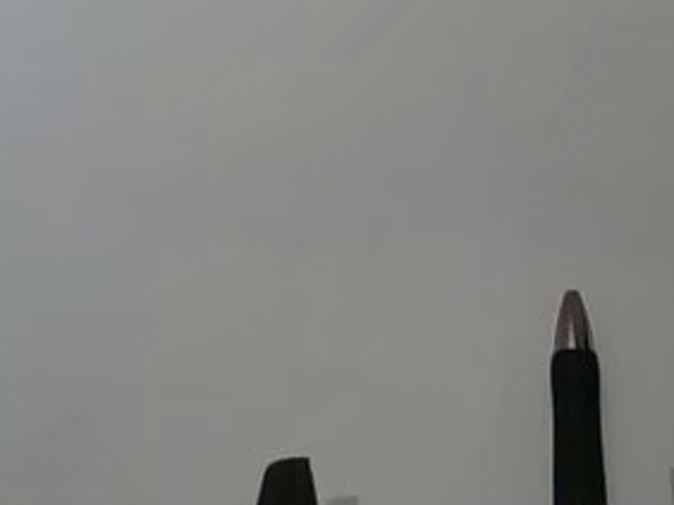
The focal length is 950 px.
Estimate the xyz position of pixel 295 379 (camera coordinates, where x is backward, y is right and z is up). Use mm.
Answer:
(-233, -9, -30)

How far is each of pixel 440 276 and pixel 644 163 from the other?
0.06 meters

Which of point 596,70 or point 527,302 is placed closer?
point 527,302

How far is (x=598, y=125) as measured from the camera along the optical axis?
0.782ft

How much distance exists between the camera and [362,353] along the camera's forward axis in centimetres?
23.0

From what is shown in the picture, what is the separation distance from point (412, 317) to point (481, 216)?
31 millimetres

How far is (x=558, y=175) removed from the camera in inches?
9.22

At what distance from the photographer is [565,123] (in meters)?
0.24

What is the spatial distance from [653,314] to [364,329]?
0.07 metres

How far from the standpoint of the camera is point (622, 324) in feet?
0.71

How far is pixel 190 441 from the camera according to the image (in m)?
0.23

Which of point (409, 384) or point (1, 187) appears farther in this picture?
point (1, 187)

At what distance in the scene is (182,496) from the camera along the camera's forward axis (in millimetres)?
232

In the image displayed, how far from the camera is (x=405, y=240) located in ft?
0.78

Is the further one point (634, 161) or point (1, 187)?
point (1, 187)

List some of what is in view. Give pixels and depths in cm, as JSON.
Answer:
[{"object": "pen", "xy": [579, 441], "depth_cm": 20.3}]

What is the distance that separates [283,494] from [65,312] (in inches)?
3.97

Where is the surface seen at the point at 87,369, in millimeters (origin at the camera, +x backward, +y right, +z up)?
(-248, -61, -28)
